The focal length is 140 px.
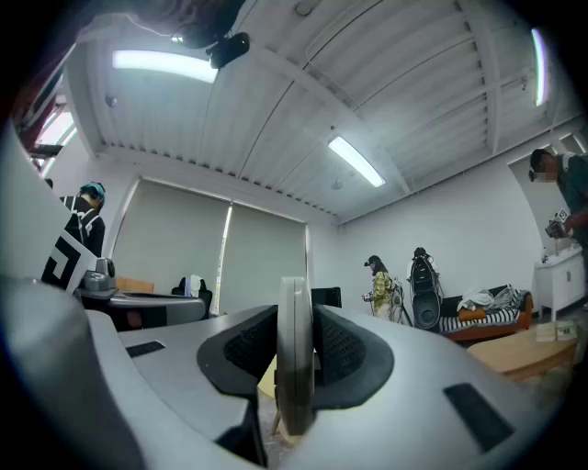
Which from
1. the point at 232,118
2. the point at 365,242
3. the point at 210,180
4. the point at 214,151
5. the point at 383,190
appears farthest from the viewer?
the point at 365,242

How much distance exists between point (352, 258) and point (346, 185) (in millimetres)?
1992

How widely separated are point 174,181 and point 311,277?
11.985 feet

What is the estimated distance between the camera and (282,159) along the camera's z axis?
226.7cm

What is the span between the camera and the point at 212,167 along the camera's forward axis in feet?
7.627

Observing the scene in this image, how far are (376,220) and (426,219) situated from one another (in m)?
1.224

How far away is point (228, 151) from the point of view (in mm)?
2035

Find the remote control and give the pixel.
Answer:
(295,359)

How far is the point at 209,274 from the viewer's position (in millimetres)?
2264

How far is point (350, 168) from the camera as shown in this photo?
241.7cm

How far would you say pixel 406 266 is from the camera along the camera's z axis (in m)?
2.562

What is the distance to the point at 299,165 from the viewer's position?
94.71 inches

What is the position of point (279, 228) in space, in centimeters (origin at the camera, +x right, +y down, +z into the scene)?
(-41.6, -21.6, 331.7)

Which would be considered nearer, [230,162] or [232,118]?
[232,118]

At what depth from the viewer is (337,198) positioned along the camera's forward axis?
11.095 feet

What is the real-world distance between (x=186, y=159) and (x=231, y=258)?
2146 millimetres

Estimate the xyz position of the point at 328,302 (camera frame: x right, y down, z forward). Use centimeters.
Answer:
(63.6, 132.9, 264.1)
